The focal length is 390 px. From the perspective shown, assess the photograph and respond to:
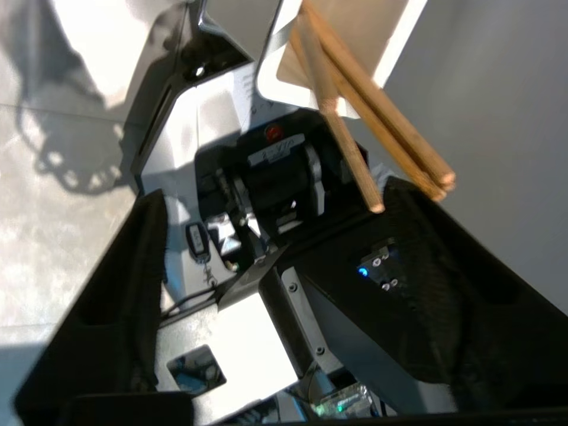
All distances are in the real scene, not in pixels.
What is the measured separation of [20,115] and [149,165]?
0.313 metres

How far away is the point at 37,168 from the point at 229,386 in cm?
59.6

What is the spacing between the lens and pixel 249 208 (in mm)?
754

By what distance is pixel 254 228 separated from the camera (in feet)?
2.606

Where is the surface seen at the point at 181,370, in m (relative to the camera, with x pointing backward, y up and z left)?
(-0.433, -0.183, 0.121)

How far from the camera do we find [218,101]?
542mm

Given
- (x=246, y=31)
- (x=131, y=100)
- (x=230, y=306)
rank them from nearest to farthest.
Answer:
(x=246, y=31) < (x=230, y=306) < (x=131, y=100)

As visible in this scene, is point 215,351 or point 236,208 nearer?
point 215,351

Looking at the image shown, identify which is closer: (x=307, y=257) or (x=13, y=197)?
(x=307, y=257)

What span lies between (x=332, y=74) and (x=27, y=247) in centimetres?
87.5

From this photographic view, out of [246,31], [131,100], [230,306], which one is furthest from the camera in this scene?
[131,100]

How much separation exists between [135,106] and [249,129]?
0.956ft

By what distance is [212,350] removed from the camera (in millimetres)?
438

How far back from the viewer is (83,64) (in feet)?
2.151

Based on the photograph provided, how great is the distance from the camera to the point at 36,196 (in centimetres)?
76.2

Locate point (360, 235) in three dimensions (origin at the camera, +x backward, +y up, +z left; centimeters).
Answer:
(-47.0, -2.6, -8.8)

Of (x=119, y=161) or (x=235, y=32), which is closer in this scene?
(x=235, y=32)

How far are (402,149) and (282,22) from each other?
85 mm

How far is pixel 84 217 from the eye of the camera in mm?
837

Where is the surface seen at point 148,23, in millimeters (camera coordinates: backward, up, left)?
(-655, 334, 239)

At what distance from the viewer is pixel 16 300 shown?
2.935 feet

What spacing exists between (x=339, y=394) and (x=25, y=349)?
0.959 metres

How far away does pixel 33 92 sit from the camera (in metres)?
0.649
